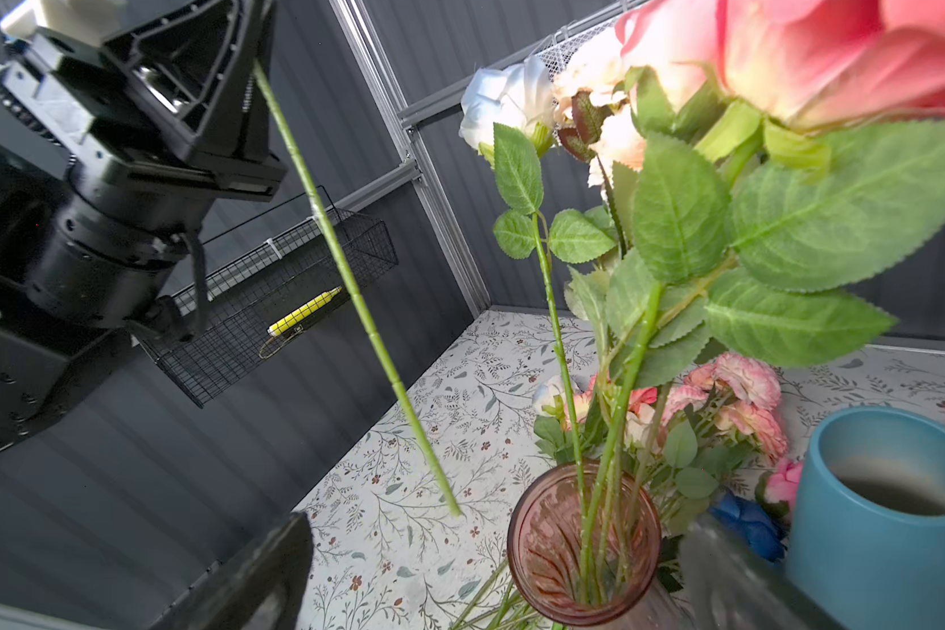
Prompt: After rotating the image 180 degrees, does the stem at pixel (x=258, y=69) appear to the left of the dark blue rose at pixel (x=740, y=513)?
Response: no

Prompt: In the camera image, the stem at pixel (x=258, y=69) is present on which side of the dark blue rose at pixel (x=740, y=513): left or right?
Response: left

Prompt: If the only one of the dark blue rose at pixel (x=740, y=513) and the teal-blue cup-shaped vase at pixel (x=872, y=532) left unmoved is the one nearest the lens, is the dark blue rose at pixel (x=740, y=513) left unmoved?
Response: no

